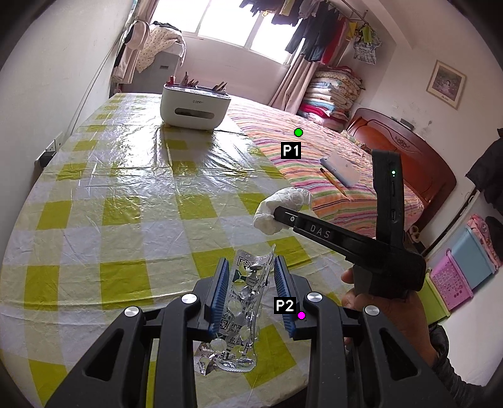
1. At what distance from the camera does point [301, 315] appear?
0.069m
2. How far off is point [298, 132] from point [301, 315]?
1.053m
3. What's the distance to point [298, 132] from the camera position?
0.975m
